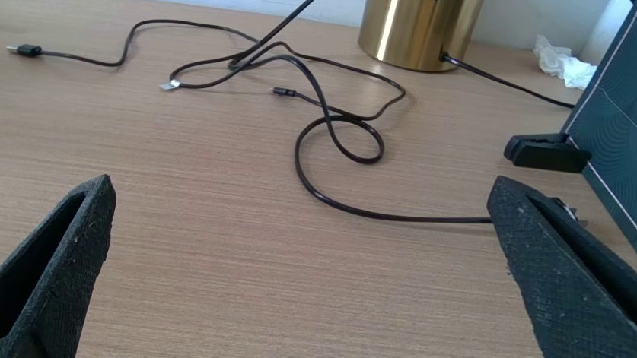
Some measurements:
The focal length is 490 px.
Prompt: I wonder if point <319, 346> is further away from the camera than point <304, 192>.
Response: no

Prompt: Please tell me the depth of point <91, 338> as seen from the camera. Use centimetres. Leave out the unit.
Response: 22.0

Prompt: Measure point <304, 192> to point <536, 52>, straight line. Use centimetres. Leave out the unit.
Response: 38.8

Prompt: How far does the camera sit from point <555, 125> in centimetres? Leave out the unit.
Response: 49.1

